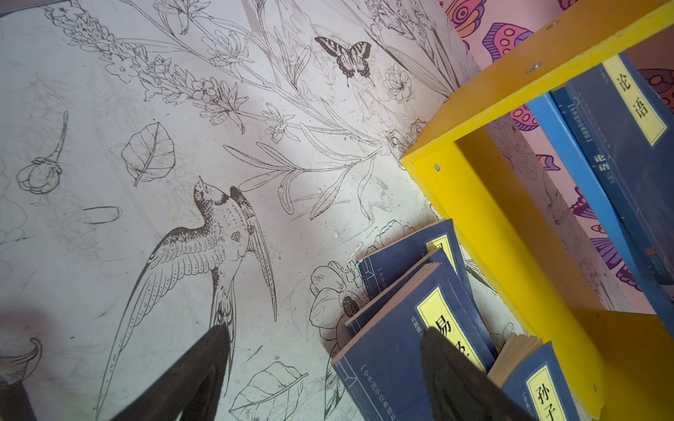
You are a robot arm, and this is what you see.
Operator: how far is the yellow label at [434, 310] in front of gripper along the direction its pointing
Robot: ~3.7 in
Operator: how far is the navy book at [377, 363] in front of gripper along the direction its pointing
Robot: ~2.3 in
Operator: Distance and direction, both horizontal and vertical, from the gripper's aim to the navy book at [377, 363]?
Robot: right: 1.8 in, then down: 4.3 in
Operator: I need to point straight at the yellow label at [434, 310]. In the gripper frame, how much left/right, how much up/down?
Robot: right: 4.2 in, then down: 3.7 in
